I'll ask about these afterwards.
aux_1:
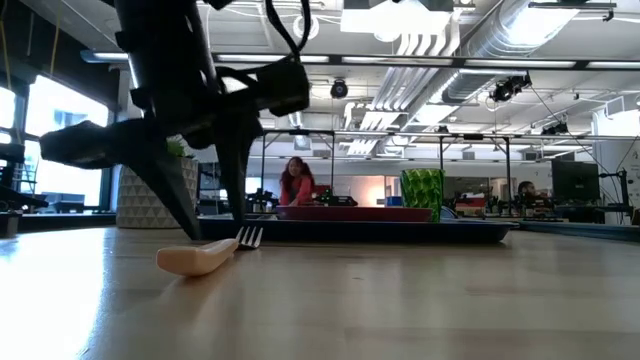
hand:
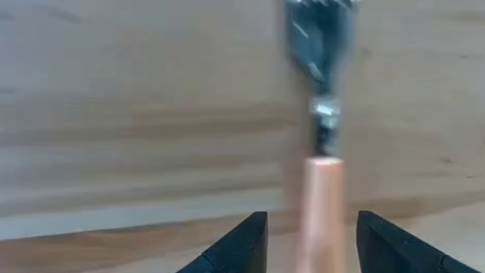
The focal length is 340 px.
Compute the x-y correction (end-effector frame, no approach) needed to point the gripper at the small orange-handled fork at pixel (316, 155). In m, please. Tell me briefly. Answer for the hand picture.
0.002 m to the right and 0.016 m up, roughly.
